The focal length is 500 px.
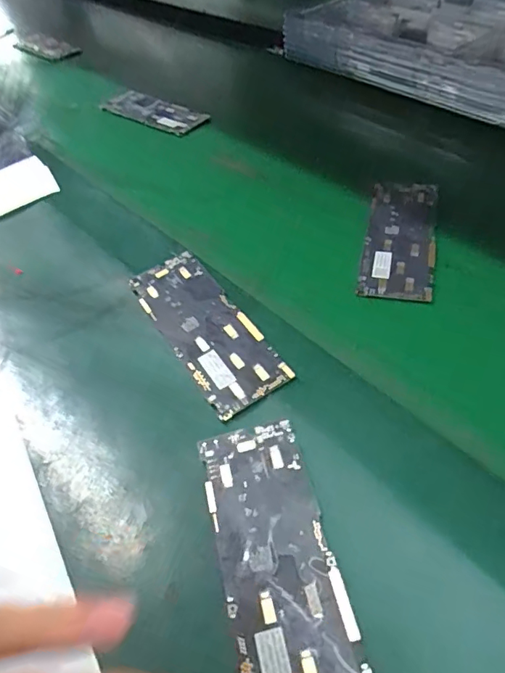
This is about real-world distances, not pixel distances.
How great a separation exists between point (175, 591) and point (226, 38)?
665 millimetres

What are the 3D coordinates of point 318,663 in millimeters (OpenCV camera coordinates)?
(23, 114, 175)

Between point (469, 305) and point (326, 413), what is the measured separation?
0.399 ft

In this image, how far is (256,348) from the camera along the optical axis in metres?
0.270

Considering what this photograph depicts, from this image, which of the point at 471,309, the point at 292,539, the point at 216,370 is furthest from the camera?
the point at 471,309

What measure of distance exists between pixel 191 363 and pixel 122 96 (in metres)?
0.367

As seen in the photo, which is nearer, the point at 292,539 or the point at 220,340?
the point at 292,539

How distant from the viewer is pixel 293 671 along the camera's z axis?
0.174m

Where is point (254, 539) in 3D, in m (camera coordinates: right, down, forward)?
(0.001, 0.084, 0.206)

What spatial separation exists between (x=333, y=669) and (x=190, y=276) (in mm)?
218

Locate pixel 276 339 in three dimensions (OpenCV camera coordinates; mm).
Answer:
(13, 2, 272)

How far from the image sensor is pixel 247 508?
214mm

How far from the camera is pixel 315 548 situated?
0.200 meters

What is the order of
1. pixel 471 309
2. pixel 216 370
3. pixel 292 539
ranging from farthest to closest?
pixel 471 309 → pixel 216 370 → pixel 292 539

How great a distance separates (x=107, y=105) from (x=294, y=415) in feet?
1.365

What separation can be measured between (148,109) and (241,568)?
0.452 metres

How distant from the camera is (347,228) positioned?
35.4 cm

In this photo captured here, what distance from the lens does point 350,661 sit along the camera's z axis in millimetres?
174

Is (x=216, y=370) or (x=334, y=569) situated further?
(x=216, y=370)

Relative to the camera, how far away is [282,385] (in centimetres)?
25.4

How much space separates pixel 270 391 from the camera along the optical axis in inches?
9.92

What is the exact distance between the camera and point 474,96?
421mm

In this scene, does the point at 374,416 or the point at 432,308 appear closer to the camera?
the point at 374,416
